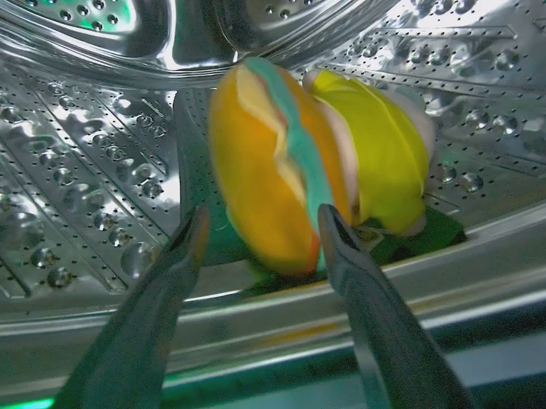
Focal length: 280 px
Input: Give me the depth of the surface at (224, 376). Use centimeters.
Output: I'd estimate 8.5 cm.
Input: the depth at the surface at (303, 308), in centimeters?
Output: I'd estimate 10.1 cm.
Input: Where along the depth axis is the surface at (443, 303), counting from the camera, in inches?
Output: Approximately 3.4 in.
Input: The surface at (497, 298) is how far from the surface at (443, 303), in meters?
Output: About 0.015 m, straight-line.
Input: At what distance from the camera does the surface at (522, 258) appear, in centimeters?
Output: Maybe 9.0 cm.
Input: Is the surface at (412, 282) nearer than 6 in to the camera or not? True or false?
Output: True.
